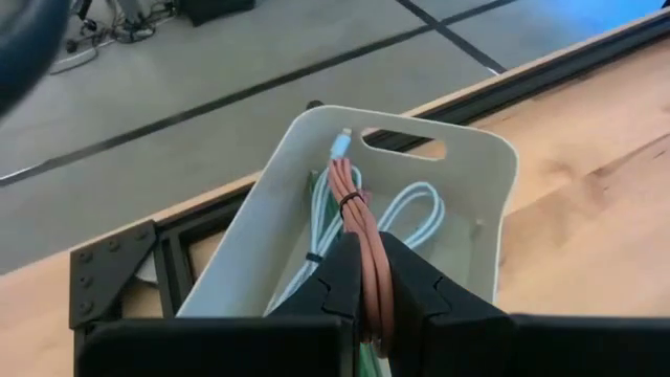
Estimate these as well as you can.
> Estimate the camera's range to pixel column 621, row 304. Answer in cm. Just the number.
21.7
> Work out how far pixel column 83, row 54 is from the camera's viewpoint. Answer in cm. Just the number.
230.2
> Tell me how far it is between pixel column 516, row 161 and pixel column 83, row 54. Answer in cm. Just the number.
295.2
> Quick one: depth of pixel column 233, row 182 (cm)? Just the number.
29.9
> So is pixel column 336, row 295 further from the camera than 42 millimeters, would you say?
yes
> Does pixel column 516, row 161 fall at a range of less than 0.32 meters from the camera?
yes
